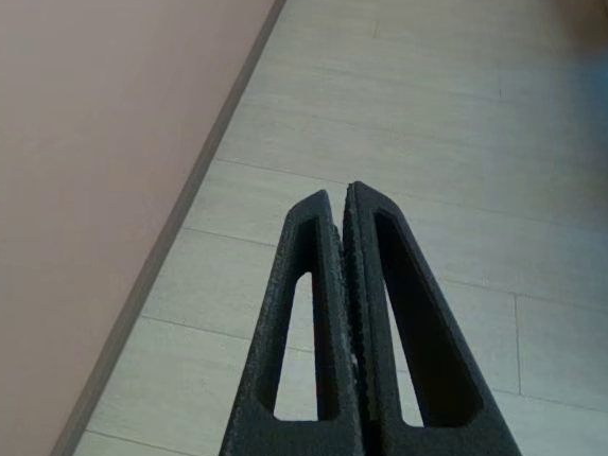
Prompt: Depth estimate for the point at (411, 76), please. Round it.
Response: 5 ft

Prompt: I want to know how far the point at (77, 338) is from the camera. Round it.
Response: 3 ft

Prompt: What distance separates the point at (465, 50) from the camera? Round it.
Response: 5 ft

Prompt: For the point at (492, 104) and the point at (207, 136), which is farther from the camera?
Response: the point at (492, 104)

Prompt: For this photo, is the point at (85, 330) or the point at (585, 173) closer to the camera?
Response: the point at (85, 330)

